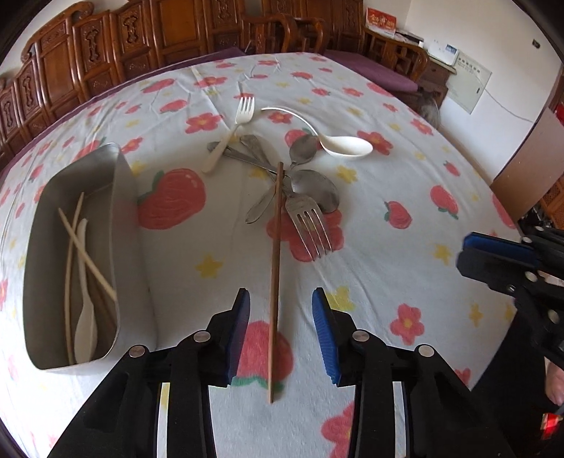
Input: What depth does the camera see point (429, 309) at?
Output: 159 mm
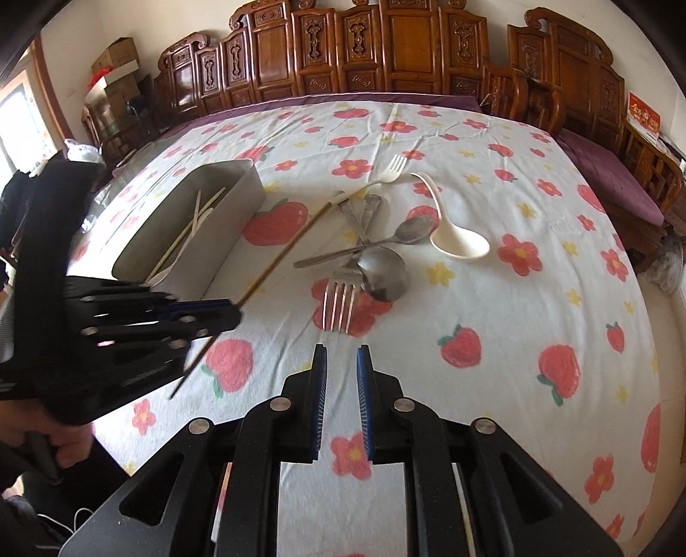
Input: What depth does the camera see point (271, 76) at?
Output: 1019 mm
